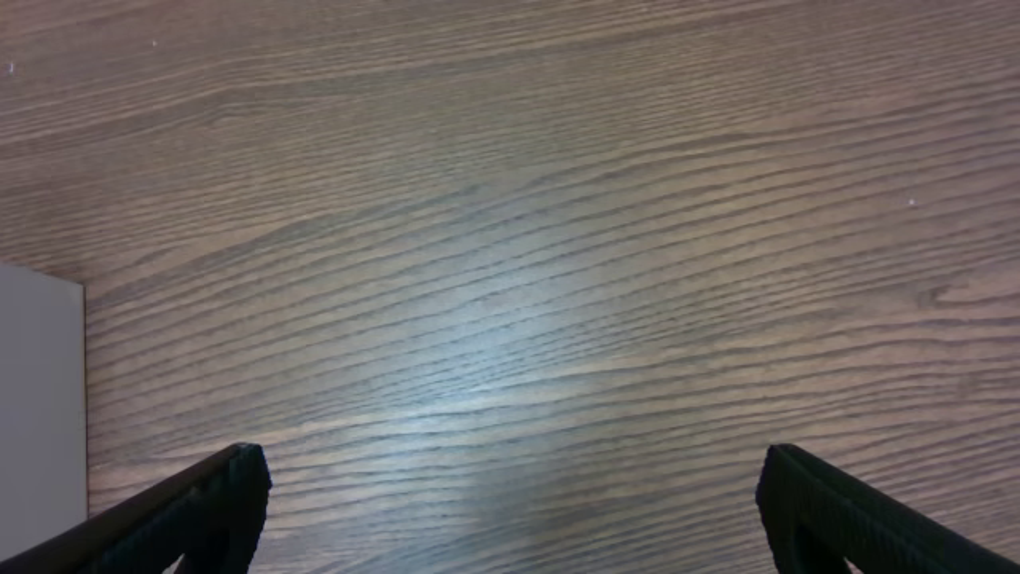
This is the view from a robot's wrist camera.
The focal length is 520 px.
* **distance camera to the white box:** 0.254 metres.
